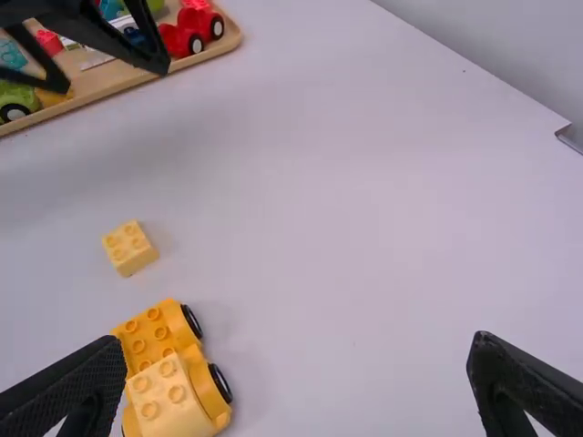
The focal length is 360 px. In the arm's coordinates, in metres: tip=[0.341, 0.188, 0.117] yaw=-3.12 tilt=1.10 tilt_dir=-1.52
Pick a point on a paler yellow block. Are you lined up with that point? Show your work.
Paler yellow block: pixel (130, 250)
Spot straight below the gripper: (315, 428)
Error right in the picture ≈ -0.140 m
Error up in the picture ≈ 0.123 m
Picture right, in the arm's axes = (cos(yaw), sin(yaw)) = (cos(-3.12), sin(-3.12)) = (-1.000, -0.022)
Picture up, in the arm's axes = (-sin(yaw), cos(yaw)) = (0.022, -1.000)
Move = error right * picture right + error up * picture up = -0.140 * (-1.000, -0.022) + 0.123 * (0.022, -1.000) = (0.143, -0.120) m
Goal = tip + move = (0.341, 0.188) + (0.143, -0.120) = (0.484, 0.068) m
Distance to move = sqrt(0.143^2 + (-0.120)^2) = 0.187 m
Lined up (within 0.02 m)? 0.187 >= 0.02, so no
